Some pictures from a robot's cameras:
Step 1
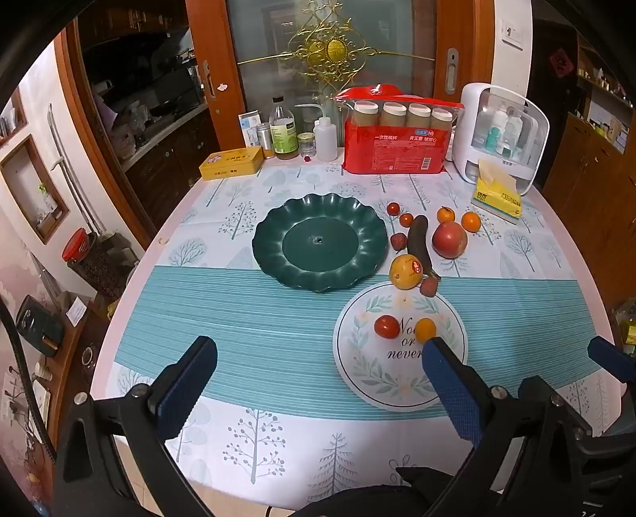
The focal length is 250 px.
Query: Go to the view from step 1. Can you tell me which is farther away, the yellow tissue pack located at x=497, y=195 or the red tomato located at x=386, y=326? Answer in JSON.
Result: {"answer": "yellow tissue pack"}
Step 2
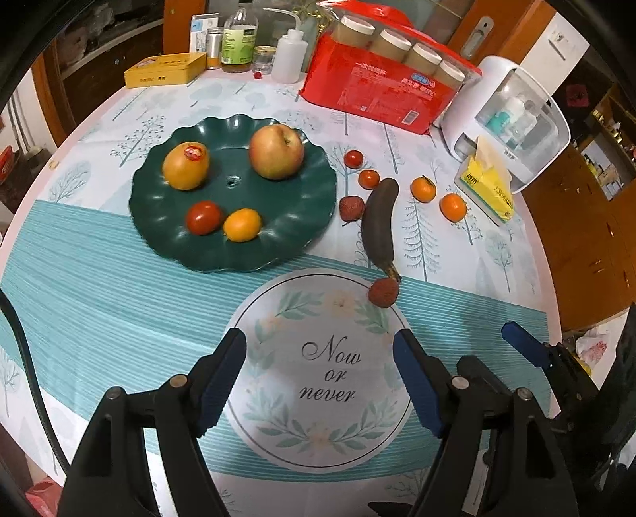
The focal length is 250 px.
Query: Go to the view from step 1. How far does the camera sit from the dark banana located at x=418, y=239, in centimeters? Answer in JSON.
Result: {"answer_cm": 40.0}
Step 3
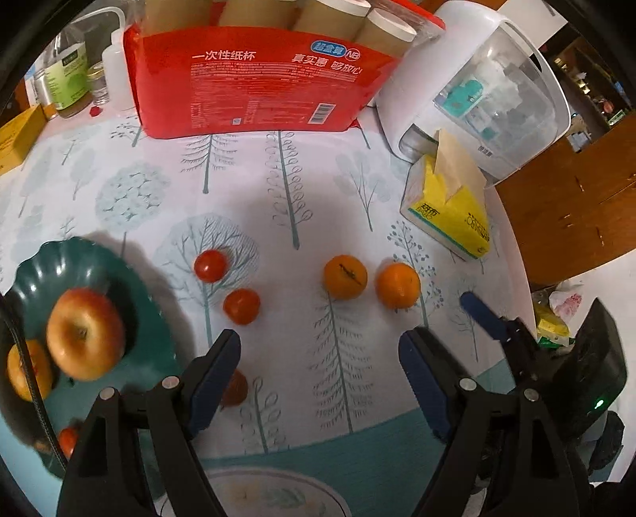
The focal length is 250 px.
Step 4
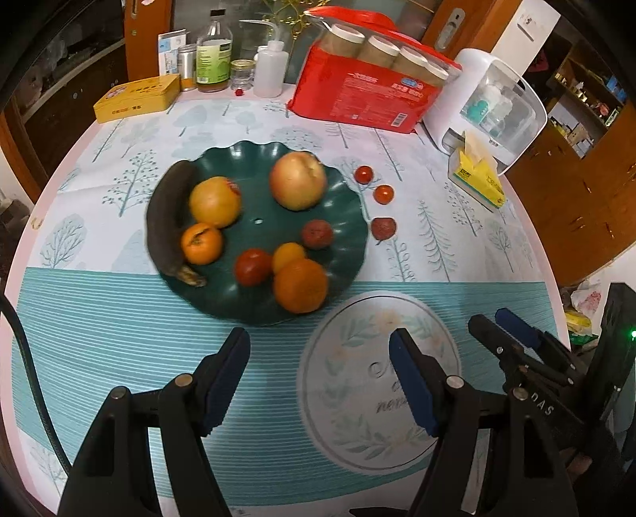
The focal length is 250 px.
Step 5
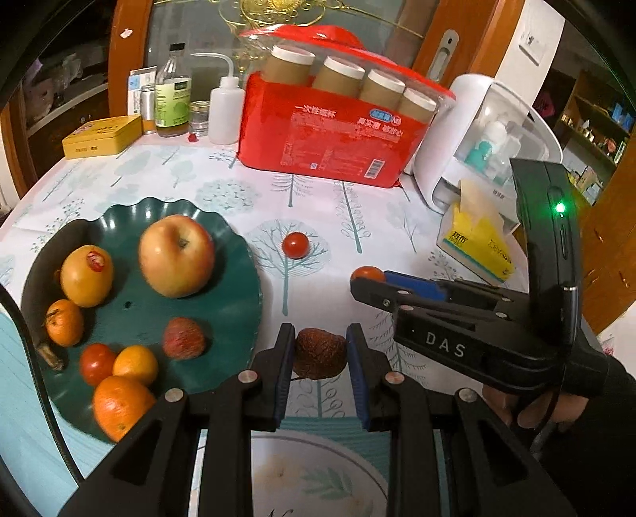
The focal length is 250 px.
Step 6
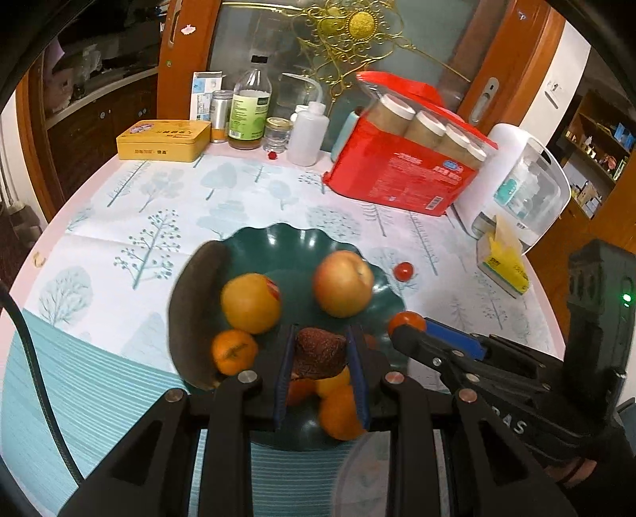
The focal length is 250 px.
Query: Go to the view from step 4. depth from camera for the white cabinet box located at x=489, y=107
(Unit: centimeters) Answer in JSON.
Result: {"answer_cm": 38.6}
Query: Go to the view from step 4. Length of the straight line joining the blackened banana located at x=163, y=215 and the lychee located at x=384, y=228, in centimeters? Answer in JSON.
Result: {"answer_cm": 23.9}
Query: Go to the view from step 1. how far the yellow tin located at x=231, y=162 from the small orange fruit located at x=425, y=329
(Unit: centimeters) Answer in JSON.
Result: {"answer_cm": 63.3}
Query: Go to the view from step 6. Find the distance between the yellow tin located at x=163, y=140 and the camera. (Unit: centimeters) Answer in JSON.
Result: {"answer_cm": 32.4}
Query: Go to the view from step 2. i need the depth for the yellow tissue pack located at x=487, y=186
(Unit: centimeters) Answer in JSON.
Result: {"answer_cm": 35.6}
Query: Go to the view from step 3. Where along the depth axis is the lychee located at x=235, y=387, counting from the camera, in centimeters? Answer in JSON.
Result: {"answer_cm": 15.3}
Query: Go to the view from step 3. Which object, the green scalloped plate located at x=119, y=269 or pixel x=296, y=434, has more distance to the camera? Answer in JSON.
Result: {"answer": "pixel x=296, y=434"}
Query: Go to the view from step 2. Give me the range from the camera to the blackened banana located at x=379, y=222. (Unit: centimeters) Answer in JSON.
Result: {"answer_cm": 26.1}
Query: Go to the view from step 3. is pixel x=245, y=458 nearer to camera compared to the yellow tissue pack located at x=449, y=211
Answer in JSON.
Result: {"answer": true}
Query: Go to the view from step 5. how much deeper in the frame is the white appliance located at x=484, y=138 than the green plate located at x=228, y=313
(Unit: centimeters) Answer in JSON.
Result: {"answer_cm": 17.0}
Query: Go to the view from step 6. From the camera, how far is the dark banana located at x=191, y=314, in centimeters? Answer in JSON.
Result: {"answer_cm": 16.9}
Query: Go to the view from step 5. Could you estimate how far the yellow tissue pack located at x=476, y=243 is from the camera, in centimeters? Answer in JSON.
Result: {"answer_cm": 30.4}
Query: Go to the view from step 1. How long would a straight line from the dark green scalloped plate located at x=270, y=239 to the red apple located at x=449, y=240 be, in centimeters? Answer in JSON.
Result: {"answer_cm": 32.0}
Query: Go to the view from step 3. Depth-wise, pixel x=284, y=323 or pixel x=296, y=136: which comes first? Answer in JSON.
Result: {"answer": "pixel x=284, y=323"}
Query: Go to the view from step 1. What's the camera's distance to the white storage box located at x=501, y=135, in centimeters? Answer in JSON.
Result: {"answer_cm": 45.8}
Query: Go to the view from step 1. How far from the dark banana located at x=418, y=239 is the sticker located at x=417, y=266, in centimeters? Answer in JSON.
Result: {"answer_cm": 8.2}
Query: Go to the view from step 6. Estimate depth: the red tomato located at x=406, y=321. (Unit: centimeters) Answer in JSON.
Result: {"answer_cm": 15.8}
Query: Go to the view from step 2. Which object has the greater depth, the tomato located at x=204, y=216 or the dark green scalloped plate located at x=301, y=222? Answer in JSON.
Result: {"answer": "dark green scalloped plate"}
